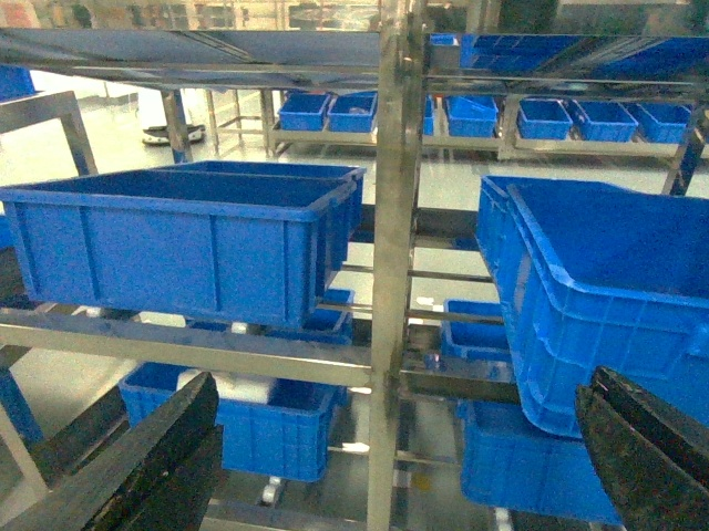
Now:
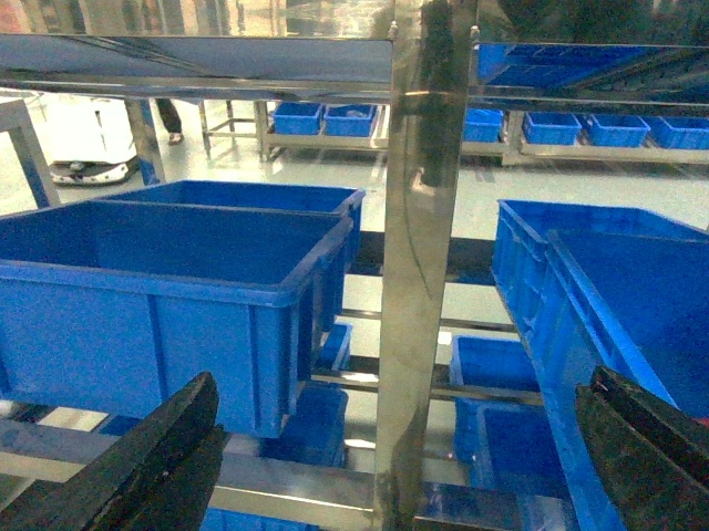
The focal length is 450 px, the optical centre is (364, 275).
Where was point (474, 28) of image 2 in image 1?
[424, 24]
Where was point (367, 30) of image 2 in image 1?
[365, 26]
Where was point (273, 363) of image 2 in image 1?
[298, 267]
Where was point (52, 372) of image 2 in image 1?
[133, 281]
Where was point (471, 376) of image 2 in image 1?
[459, 333]
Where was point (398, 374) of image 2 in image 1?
[386, 251]
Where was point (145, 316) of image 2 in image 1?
[207, 233]
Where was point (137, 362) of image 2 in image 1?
[199, 269]
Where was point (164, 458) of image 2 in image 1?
on the gripper
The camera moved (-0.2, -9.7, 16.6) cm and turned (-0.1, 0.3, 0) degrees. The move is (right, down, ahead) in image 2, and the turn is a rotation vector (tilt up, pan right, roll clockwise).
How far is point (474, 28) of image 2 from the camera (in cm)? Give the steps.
Same point in image 1: (424, 24)
Lens distortion: small
Corrected for the turn = (424, 24) rotated by (0.1, -0.3, 0) degrees = (422, 23)
Shift in x = 422 - 474 = -52 px
Pixels from centre = 422 - 364 = 58 px
Depth = (focal length · move right - pixels from centre · move ahead) / shift = (450 · (-0.2) - 58 · 16.6) / (-52) = (-90 - 962.8) / (-52) = -1052.8 / (-52) = 20.2 cm
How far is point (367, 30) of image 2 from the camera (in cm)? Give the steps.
Same point in image 1: (365, 26)
Lens distortion: small
Corrected for the turn = (365, 26) rotated by (0.1, -0.3, 0) degrees = (363, 25)
Shift in y = 25 - 30 = -5 px, too small to triangulate
Depth by eye ≈ 21.5 cm
